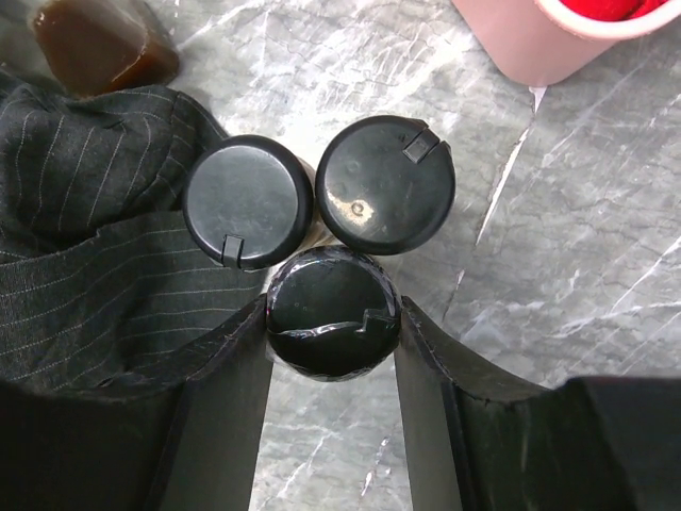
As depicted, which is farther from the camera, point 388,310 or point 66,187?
point 66,187

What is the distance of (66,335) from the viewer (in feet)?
0.569

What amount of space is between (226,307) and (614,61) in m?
0.236

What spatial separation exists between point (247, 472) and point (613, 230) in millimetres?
204

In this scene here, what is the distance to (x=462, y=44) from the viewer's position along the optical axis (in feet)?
0.702

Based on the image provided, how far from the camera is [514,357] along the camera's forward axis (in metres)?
0.222

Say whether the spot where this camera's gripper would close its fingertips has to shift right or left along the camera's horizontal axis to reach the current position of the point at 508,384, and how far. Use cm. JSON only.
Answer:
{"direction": "right", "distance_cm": 3.3}

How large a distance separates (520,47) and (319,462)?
23.3 centimetres

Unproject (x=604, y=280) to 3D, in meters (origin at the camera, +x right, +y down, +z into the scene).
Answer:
(0.132, 0.014, 0.214)

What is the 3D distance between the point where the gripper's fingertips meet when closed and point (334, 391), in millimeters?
104

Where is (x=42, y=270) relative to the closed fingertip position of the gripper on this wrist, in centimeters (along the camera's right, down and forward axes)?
(-11.3, -1.2, 1.0)

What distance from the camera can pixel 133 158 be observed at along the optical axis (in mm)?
196

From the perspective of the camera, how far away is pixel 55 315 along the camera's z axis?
168 millimetres

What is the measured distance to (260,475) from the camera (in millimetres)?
243

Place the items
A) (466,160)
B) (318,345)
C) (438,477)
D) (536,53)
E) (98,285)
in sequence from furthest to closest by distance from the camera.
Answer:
1. (466,160)
2. (98,285)
3. (536,53)
4. (318,345)
5. (438,477)

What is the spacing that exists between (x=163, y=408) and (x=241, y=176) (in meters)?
0.077

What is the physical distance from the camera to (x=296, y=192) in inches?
4.82

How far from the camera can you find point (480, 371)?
0.081 metres

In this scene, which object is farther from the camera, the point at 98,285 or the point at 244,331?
the point at 98,285

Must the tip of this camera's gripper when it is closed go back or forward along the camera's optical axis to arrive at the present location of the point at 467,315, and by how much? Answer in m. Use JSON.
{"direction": "forward", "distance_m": 0.074}

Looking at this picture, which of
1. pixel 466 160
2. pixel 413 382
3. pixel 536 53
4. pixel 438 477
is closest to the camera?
pixel 438 477

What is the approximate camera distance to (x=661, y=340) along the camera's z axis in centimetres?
21.2

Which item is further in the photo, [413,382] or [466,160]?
[466,160]

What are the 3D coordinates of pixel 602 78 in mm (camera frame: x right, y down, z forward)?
(127, -88, 207)

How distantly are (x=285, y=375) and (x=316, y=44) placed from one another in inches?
7.19

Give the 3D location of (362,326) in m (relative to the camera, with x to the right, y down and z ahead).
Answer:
(0.004, 0.021, 0.121)

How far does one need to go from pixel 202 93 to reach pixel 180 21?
0.041 m
